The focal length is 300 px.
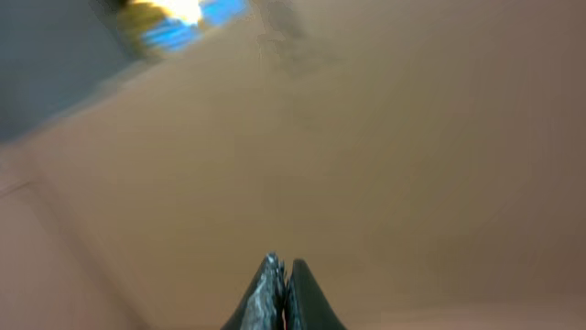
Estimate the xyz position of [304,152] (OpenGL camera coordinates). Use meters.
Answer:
(0.028, 0.022, -0.591)

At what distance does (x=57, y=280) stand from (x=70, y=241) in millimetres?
123

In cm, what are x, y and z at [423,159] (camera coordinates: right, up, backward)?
(23.6, 0.8, -52.5)

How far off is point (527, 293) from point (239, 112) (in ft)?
2.199

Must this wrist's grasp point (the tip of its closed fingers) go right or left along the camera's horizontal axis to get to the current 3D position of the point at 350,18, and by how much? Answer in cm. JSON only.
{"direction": "right", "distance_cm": 9.5}

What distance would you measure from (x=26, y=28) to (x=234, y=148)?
3.283 m

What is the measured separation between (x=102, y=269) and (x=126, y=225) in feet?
0.925

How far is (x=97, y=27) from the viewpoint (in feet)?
8.367

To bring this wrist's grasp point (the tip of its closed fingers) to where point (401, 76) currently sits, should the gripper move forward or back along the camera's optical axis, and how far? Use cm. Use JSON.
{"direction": "forward", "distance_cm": 38.7}

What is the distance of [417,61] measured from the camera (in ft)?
1.526

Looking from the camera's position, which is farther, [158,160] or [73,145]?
[73,145]

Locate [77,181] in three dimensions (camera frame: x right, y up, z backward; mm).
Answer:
(-614, -50, -848)

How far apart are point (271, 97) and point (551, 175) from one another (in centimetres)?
48.8

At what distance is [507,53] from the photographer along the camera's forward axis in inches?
16.68

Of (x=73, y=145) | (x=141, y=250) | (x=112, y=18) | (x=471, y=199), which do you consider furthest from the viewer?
(x=112, y=18)

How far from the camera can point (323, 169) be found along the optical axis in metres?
0.593

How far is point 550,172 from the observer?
0.473 m

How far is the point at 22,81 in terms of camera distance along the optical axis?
2865 mm

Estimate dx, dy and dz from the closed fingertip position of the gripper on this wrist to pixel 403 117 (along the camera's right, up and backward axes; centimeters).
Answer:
(19.3, 11.3, -41.2)

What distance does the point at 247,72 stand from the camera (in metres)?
0.560

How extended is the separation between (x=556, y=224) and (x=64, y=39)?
349.7 centimetres

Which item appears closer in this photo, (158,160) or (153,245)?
(158,160)

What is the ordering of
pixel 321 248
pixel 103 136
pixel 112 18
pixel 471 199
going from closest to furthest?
pixel 471 199
pixel 321 248
pixel 103 136
pixel 112 18

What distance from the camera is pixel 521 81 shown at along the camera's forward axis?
0.433 m

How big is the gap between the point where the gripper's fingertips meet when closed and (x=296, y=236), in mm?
603

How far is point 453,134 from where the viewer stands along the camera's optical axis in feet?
1.618

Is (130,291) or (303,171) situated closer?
(303,171)
